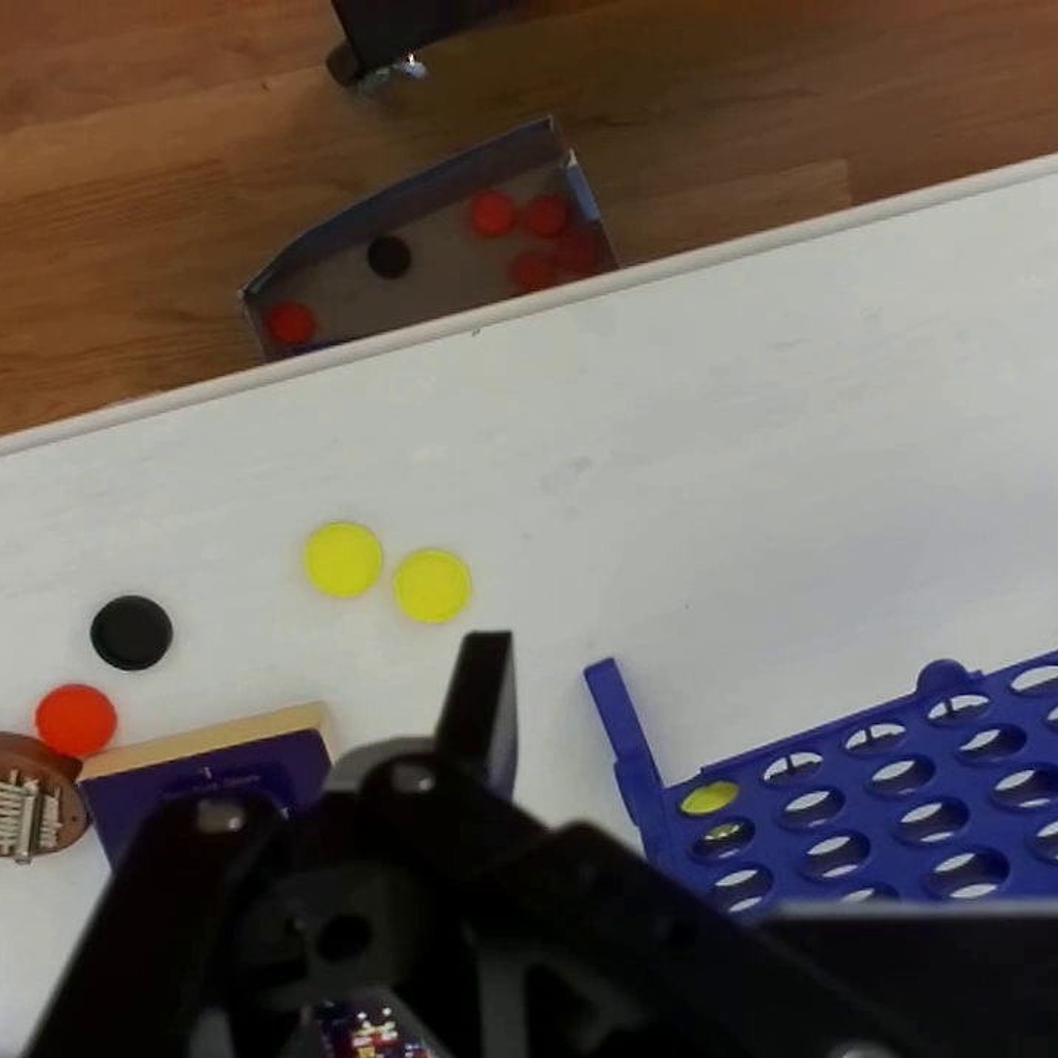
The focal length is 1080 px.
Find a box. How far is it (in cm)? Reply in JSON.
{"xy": [344, 301], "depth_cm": 83.0}
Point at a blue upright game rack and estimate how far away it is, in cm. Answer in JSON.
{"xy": [941, 808], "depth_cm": 36.5}
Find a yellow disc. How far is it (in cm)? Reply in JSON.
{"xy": [711, 798], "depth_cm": 42.8}
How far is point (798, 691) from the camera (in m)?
0.488
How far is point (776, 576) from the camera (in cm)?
47.2
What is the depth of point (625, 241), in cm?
103.8
